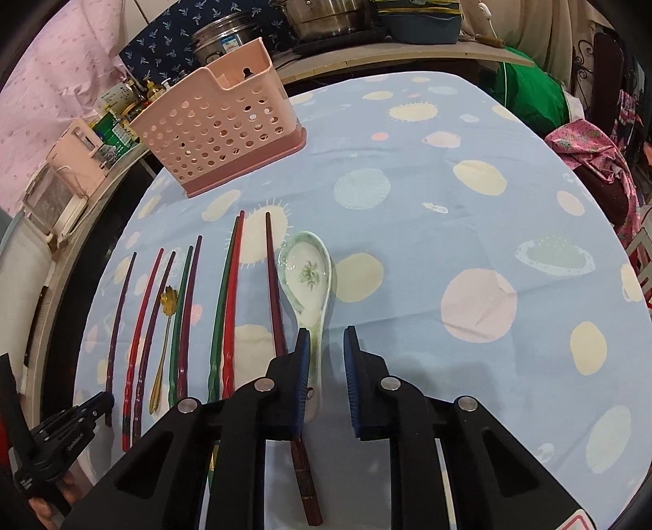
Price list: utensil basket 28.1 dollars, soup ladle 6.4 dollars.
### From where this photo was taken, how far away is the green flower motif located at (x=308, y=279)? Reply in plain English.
It's about 0.166m away.

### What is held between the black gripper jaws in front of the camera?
Nothing is held between the open jaws.

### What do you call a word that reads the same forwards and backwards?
A palindrome

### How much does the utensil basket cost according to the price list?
The utensil basket costs 28.1 dollars.

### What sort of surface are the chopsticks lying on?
A table with a light blue patterned cover

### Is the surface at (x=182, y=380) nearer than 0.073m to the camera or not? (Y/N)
N

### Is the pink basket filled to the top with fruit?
No, it isn't

